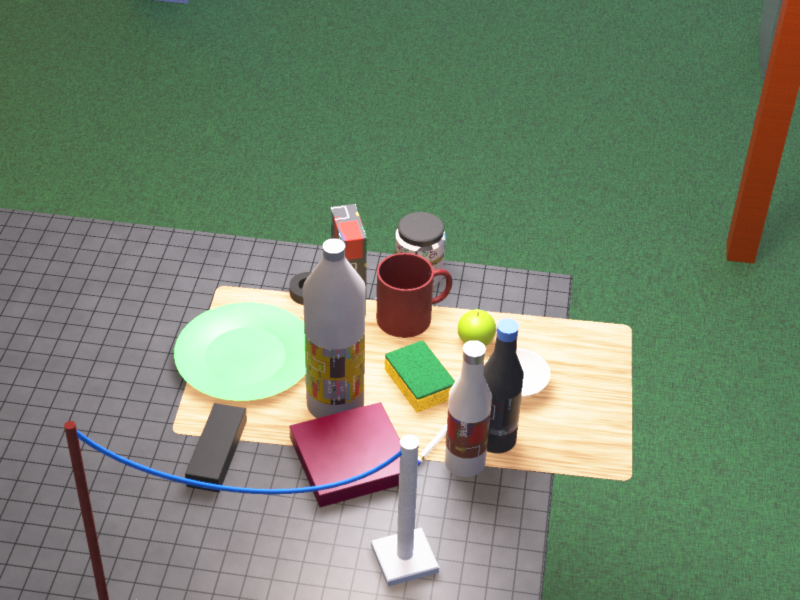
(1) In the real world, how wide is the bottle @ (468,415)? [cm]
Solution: Around 6 centimetres.
